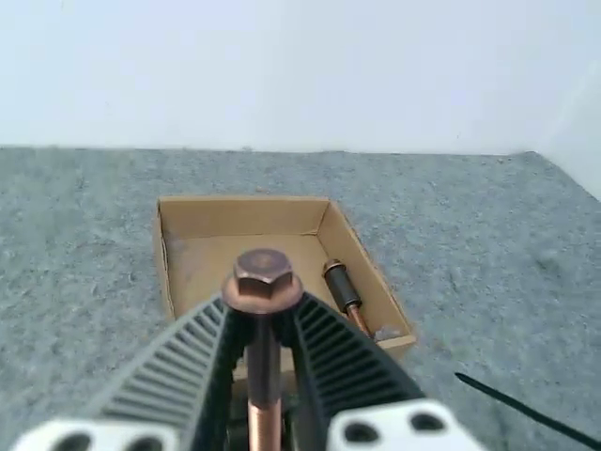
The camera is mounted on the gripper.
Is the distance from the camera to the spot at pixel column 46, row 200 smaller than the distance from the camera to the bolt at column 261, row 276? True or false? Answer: False
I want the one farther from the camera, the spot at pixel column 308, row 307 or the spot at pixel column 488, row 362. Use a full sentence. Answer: The more distant is the spot at pixel column 488, row 362.
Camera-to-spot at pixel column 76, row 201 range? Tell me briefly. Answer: I'd estimate 36.3cm.
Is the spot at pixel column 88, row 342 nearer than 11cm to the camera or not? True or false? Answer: False
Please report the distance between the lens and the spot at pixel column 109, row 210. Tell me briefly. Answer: The spot at pixel column 109, row 210 sits about 36.2cm away.
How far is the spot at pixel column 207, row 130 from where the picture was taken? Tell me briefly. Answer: It's roughly 46.2cm from the lens.
